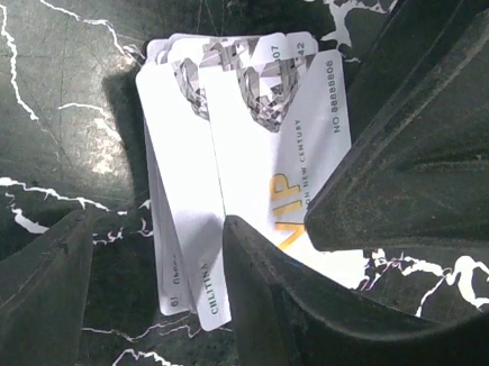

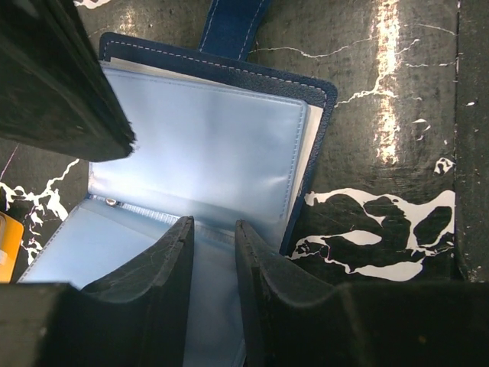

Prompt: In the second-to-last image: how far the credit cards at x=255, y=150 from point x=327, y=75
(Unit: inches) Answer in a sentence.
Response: The Euclidean distance from the credit cards at x=255, y=150 to point x=327, y=75 measures 1.5 inches.

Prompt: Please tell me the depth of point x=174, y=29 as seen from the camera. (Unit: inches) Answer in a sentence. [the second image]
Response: The distance from the camera to point x=174, y=29 is 5.9 inches.

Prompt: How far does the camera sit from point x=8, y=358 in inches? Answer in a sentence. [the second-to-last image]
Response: The camera's distance to point x=8, y=358 comes out to 2.7 inches.

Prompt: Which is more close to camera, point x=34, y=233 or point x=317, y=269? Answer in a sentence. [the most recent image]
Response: Between point x=34, y=233 and point x=317, y=269, the one that comes first in depth is point x=317, y=269.

